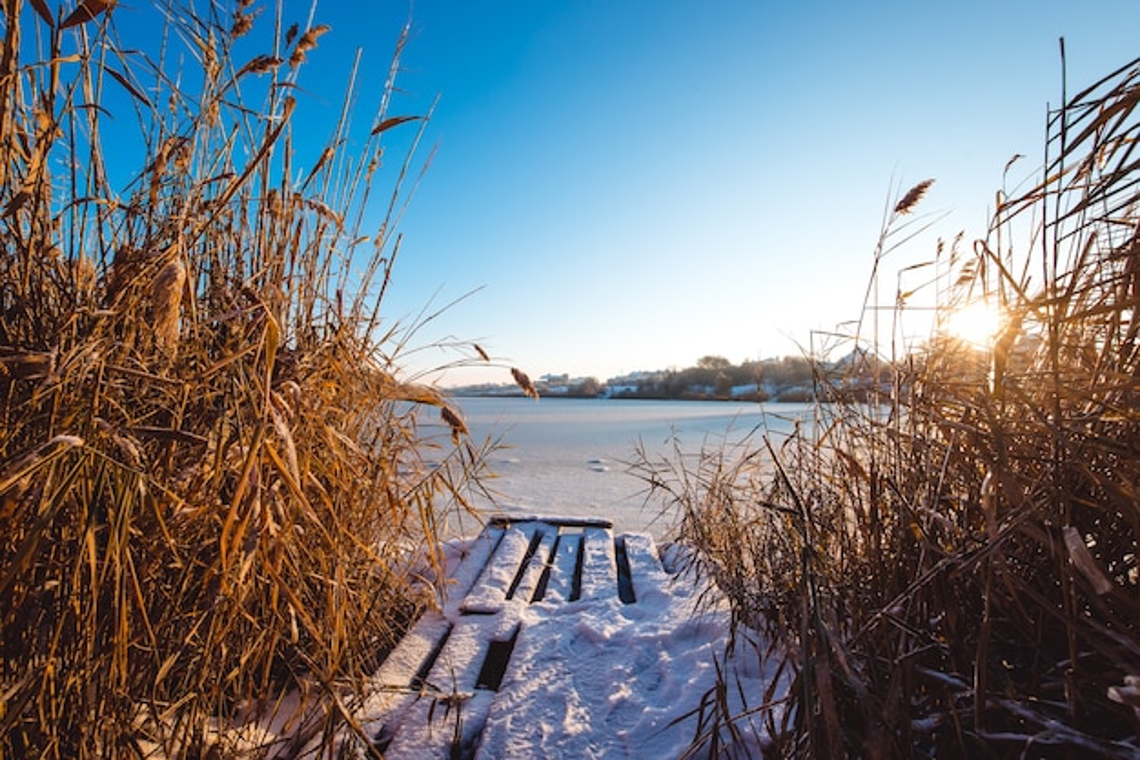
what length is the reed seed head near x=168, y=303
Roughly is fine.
The physical length of the reed seed head near x=168, y=303 comes to roughly 0.2 meters.

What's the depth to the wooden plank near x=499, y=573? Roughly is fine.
From the lens, the wooden plank near x=499, y=573 is about 3.4 meters away.

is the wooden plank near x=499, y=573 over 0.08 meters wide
yes

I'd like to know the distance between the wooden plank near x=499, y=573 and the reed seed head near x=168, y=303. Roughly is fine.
As the crow flies, the wooden plank near x=499, y=573 to the reed seed head near x=168, y=303 is 2.3 meters.

